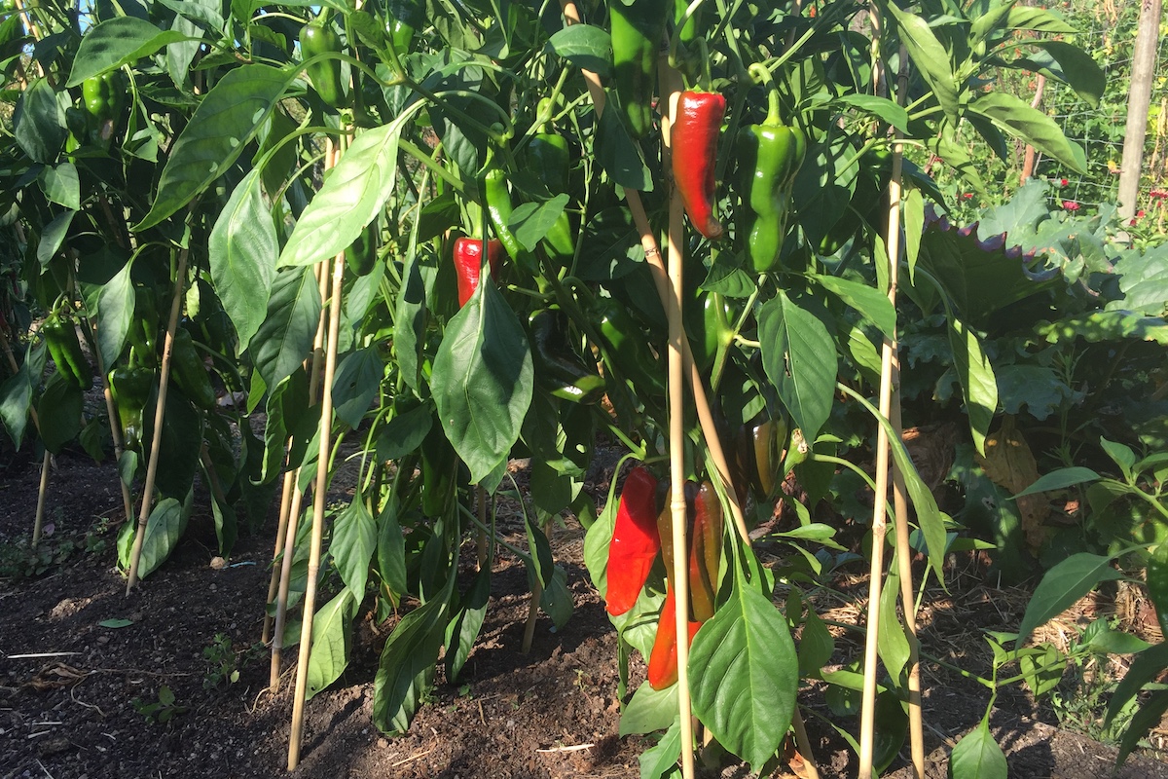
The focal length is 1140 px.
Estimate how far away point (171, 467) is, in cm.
147.7
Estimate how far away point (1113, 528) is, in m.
1.468
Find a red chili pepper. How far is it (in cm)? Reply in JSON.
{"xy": [697, 157], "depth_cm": 75.8}
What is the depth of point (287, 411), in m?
1.083
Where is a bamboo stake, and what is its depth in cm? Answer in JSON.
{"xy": [296, 487], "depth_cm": 111.6}
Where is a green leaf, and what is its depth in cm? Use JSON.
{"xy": [746, 675], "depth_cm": 82.0}
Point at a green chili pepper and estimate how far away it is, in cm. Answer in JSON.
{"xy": [769, 183], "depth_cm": 76.5}
